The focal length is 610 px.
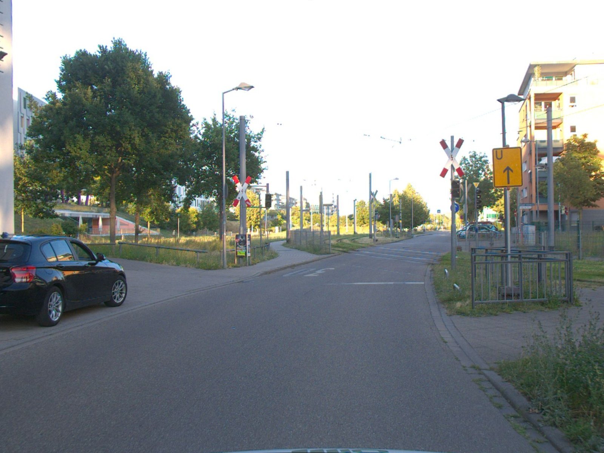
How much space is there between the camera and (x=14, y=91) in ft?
73.4

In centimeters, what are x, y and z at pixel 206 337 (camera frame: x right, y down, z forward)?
(-142, 158, 910)

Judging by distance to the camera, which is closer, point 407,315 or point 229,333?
point 229,333

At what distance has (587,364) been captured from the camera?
4.84 meters

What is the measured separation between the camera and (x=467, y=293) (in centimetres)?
1371

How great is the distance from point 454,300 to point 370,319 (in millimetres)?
2310

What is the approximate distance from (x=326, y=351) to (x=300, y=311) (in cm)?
416

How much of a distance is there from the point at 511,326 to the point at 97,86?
27.4 meters

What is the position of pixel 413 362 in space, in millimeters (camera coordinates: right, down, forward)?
(1346, 1567, 7331)

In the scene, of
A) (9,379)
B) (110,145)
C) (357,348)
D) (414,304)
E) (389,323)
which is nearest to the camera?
(9,379)

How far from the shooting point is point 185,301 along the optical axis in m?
14.4

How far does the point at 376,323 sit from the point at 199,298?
239 inches

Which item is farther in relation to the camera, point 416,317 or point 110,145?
point 110,145

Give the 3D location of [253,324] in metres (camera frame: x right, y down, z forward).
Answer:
(-0.84, 1.60, 10.47)

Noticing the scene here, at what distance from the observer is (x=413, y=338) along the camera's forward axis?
8.97m

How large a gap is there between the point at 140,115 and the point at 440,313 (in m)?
24.1

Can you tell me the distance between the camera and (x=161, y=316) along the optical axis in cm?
1177

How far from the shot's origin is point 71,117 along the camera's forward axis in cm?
3041

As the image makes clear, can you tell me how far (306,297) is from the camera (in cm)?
1469

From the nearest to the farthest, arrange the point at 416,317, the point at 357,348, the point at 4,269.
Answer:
the point at 357,348 < the point at 4,269 < the point at 416,317

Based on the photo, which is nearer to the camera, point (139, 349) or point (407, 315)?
point (139, 349)

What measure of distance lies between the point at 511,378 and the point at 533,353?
669 millimetres

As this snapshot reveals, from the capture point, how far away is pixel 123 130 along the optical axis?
30.6m
